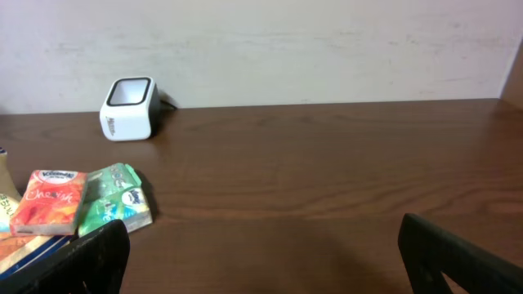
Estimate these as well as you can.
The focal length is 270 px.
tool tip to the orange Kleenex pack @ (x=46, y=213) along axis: 13.5 cm
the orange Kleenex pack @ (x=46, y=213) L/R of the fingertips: left
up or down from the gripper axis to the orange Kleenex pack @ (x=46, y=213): down
